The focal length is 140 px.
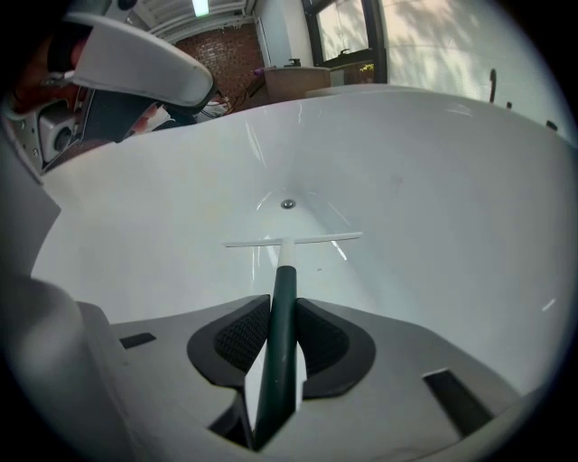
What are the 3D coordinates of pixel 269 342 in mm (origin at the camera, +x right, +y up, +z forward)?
(-14, -87, 85)

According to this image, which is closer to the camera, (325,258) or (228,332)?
(228,332)

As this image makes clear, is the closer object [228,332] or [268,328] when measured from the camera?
[228,332]

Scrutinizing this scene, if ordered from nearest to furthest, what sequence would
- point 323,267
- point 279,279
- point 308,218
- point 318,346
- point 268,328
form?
1. point 318,346
2. point 268,328
3. point 279,279
4. point 323,267
5. point 308,218

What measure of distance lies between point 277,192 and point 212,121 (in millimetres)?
396

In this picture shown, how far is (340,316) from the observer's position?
0.07m

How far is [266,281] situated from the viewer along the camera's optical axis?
0.36 metres

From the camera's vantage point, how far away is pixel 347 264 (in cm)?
37.0

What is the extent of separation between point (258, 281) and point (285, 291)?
0.28 meters

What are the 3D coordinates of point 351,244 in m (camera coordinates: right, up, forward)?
(0.192, -0.053, 0.389)

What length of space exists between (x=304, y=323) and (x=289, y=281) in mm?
39

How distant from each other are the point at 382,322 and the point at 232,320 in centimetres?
7.8

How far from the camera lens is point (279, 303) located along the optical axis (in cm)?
10.5

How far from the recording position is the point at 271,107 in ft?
1.49

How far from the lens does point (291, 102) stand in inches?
17.58

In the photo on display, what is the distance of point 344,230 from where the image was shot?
1.392ft

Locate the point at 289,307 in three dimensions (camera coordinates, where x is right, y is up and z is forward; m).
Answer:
(0.001, -0.066, 0.103)

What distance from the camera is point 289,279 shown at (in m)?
0.12

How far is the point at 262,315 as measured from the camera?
0.09 metres

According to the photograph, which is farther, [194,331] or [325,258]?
[325,258]

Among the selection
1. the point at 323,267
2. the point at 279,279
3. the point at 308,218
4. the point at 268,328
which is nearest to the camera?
the point at 268,328

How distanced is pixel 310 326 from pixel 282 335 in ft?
0.09
